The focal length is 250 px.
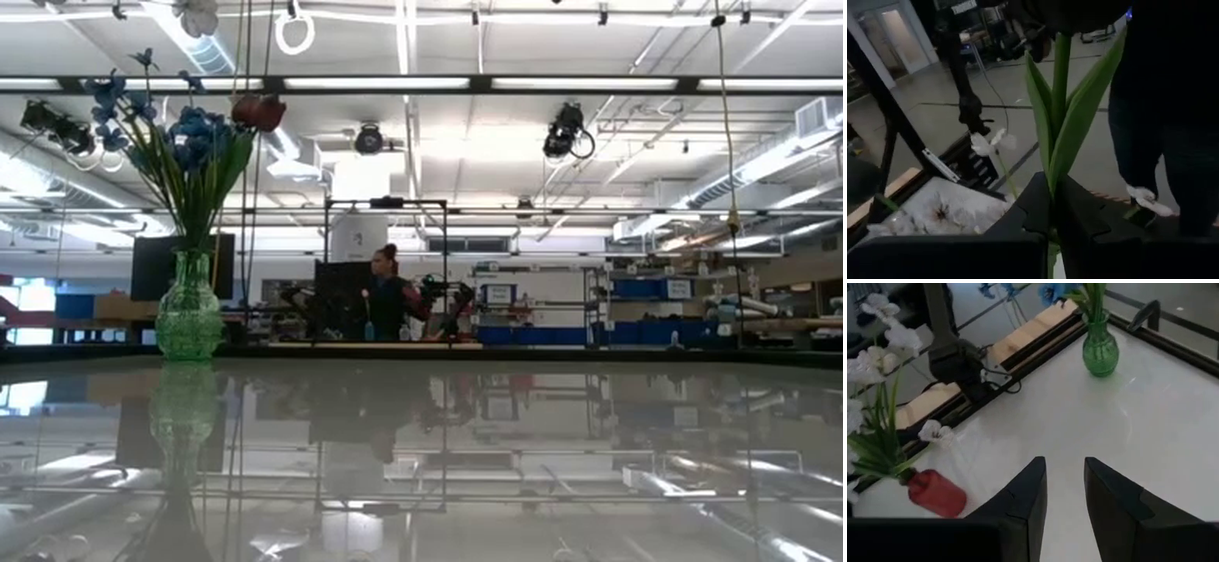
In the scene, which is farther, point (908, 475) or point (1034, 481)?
point (908, 475)

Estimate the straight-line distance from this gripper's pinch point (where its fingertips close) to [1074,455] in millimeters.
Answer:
355

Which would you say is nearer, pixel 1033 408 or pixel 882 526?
pixel 882 526

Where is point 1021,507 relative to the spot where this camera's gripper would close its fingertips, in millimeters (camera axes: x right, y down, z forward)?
(-18, 2, -45)

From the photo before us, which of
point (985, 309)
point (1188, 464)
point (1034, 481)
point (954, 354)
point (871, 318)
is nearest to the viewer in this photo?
point (1034, 481)

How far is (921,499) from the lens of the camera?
0.394 m

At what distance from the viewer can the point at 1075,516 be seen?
39.5cm

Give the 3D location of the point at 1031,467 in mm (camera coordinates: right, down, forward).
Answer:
(-1, 17, 94)

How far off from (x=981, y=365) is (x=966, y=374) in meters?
0.041

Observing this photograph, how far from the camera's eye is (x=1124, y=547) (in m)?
0.066

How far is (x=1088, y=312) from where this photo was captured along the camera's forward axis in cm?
42.7

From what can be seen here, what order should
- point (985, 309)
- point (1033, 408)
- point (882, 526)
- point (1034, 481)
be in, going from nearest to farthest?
1. point (882, 526)
2. point (1034, 481)
3. point (1033, 408)
4. point (985, 309)

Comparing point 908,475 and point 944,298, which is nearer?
point 908,475

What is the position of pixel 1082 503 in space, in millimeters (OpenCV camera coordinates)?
(81, 131, 403)

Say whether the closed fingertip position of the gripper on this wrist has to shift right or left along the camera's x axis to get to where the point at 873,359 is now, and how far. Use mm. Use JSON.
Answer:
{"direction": "left", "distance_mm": 184}

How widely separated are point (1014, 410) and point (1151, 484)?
0.312 metres

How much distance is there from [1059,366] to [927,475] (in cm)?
36.6

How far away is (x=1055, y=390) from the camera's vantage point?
1.831 ft

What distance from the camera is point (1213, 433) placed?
401 millimetres

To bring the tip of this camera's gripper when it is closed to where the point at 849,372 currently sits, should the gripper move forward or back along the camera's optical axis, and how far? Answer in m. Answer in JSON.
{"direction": "forward", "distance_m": 0.146}

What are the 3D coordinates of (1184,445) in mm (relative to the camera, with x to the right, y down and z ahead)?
(249, 38, 404)

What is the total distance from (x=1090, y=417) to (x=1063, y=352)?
0.695ft

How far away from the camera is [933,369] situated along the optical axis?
49.3cm

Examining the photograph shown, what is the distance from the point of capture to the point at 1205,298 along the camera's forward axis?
1.751m

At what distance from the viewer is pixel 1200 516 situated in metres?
0.343

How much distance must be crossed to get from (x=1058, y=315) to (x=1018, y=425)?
0.355m

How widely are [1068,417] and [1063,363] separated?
15.7 centimetres
